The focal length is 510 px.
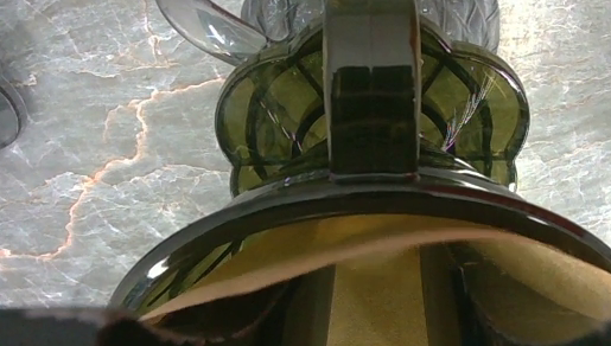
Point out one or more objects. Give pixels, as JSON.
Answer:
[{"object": "dark green glass dripper", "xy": [370, 120]}, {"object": "brown paper coffee filter", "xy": [376, 274]}]

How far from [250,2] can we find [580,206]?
0.729ft

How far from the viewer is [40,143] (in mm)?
302

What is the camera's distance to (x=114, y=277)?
1.222 ft

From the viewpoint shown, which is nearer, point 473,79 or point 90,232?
point 473,79

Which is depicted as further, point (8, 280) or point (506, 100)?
point (8, 280)

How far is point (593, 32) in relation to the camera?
8.69 inches

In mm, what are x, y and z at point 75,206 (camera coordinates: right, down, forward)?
(-136, 20, 331)

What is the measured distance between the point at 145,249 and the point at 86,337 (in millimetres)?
330

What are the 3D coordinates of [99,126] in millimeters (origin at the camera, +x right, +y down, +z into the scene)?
(-108, -25, 289)

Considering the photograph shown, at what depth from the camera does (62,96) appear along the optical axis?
0.917 ft

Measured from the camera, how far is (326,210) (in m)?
0.08

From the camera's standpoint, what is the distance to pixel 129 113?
0.924 feet

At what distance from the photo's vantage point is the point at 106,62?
10.36 inches

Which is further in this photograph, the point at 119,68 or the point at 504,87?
the point at 119,68

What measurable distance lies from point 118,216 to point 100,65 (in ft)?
0.35

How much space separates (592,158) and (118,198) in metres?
0.28

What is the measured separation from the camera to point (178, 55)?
0.26 metres
